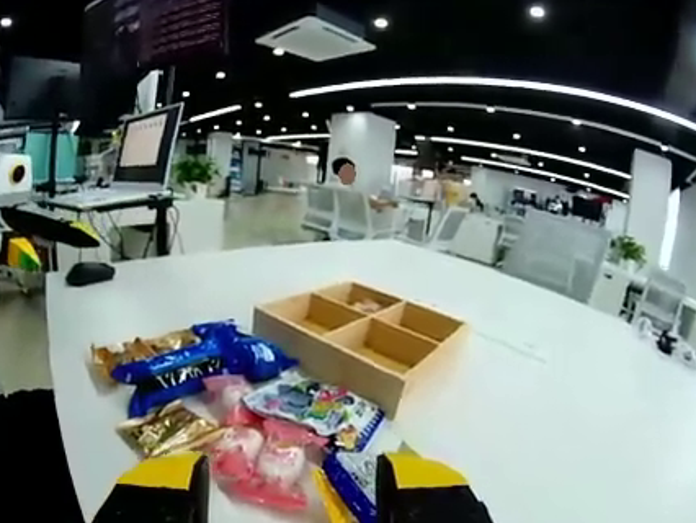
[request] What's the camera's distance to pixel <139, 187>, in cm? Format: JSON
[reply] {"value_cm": 81.9}
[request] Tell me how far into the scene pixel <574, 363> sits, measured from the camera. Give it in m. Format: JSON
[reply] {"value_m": 0.466}
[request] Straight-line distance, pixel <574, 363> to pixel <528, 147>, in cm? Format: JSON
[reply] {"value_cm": 621.0}
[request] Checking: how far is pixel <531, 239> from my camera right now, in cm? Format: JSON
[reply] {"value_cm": 130.1}
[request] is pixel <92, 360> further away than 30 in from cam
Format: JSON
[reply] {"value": false}
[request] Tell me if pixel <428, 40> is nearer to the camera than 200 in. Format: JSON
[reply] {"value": true}
